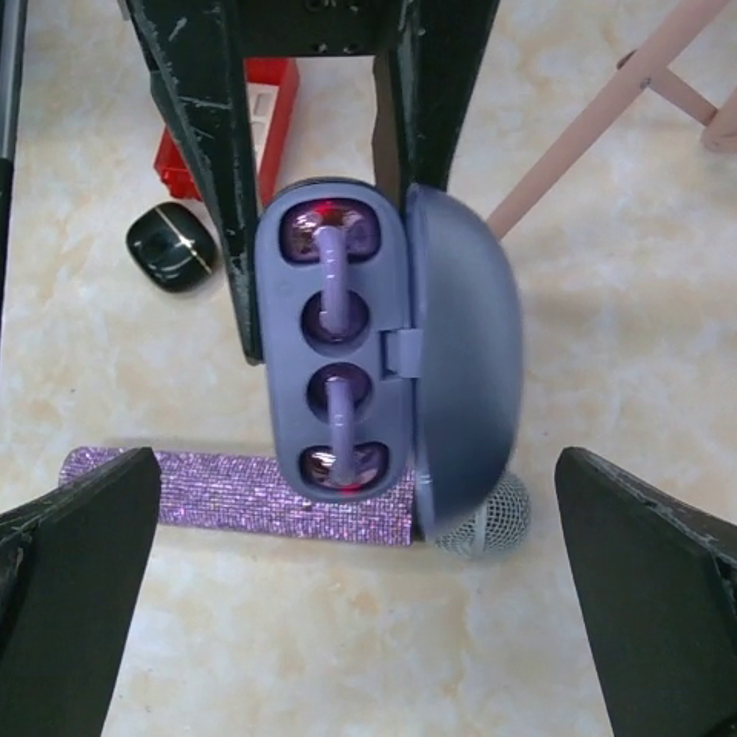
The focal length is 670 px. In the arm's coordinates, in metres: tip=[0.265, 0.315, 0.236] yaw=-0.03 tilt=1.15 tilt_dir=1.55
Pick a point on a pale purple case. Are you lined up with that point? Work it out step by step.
Pale purple case: at (435, 349)
Spot straight below the gripper: (357, 464)
Offset right in the picture ≈ 0.013 m
Offset up in the picture ≈ 0.011 m
Picture right, in the arm's axes = (cos(yaw), sin(yaw)) = (cos(-0.03), sin(-0.03)) = (1.000, -0.030)
Picture up, in the arm's axes = (-sin(yaw), cos(yaw)) = (0.030, 1.000)
Move = offset right · picture right + offset up · picture up = 0.013 · (1.000, -0.030) + 0.011 · (0.030, 1.000) = (0.013, 0.011) m
Goal = tip + move = (0.265, 0.315) + (0.013, 0.011) = (0.278, 0.326) m
Distance to move = √(0.013² + 0.011²) = 0.017 m
Lined up (within 0.02 m)? 0.017 < 0.02, so yes
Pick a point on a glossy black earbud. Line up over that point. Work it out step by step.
Glossy black earbud: at (169, 238)
Spot straight below the gripper: (357, 464)
Offset right in the picture ≈ -0.116 m
Offset up in the picture ≈ 0.159 m
Picture right, in the arm's axes = (cos(yaw), sin(yaw)) = (cos(-0.03), sin(-0.03)) = (1.000, -0.030)
Picture up, in the arm's axes = (-sin(yaw), cos(yaw)) = (0.030, 1.000)
Move = offset right · picture right + offset up · picture up = -0.116 · (1.000, -0.030) + 0.159 · (0.030, 1.000) = (-0.111, 0.162) m
Goal = tip + move = (0.265, 0.315) + (-0.111, 0.162) = (0.154, 0.477) m
Distance to move = √((-0.111)² + 0.162²) = 0.196 m
Lined up before moving (within 0.02 m)? 0.196 ≥ 0.02, so no
